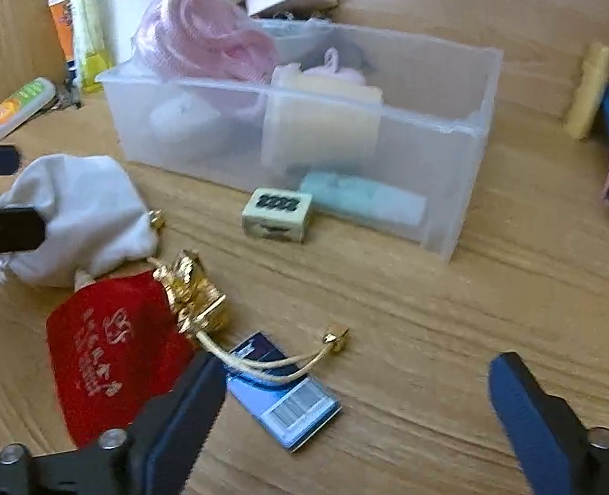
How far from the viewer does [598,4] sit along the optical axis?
24.2cm

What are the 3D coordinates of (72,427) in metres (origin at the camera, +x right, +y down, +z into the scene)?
(-0.099, 0.072, 0.129)

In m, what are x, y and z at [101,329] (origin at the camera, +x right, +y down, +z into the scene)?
(-0.085, 0.032, 0.145)

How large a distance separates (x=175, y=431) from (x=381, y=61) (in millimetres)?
307

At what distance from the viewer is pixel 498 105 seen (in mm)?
356

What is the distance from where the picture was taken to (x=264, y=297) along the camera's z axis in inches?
7.37

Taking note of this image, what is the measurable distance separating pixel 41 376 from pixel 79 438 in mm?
49

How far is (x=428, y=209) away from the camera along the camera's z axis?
188 millimetres

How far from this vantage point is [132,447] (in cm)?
6.8

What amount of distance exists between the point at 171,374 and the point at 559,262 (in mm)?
211

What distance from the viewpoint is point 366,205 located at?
0.208 m

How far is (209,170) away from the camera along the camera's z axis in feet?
0.822

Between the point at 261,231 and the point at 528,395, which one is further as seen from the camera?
the point at 261,231

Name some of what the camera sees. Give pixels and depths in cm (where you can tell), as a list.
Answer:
- barcode (287, 407): 13.9 cm
- clear plastic bin (446, 165)
- small pale cube (278, 214): 20.7 cm
- red pouch (110, 349): 13.9 cm

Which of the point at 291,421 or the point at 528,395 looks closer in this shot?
the point at 528,395

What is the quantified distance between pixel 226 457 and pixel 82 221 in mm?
140

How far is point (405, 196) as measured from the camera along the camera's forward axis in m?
0.190

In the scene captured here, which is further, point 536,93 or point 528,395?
point 536,93
